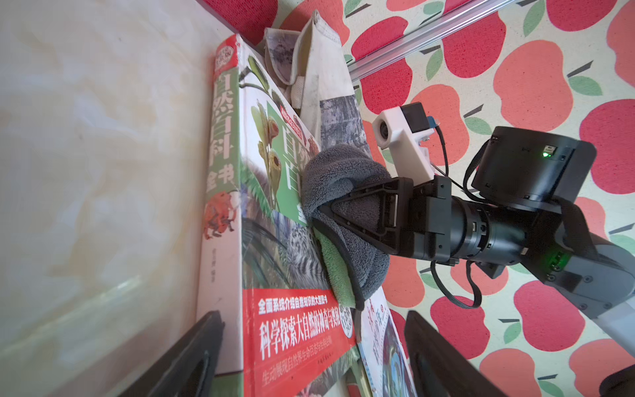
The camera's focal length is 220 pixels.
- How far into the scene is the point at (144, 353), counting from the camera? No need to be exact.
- 3 inches.
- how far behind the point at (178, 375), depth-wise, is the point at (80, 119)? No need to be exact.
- 1 inch.
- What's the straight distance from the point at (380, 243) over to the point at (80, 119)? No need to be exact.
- 7 inches.
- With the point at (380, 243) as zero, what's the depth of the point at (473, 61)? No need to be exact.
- 13 inches.
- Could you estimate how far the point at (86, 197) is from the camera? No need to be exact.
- 3 inches.
